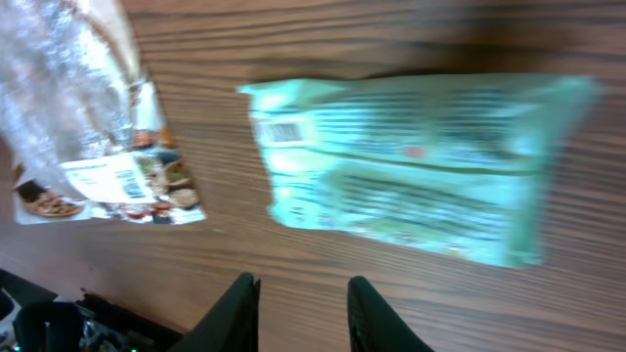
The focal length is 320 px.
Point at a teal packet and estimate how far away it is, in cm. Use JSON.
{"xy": [407, 157], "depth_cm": 11.9}
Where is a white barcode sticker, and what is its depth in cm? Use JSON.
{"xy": [108, 177], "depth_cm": 20.9}
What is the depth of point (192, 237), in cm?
26.3
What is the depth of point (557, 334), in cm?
16.2
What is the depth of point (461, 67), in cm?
11.7
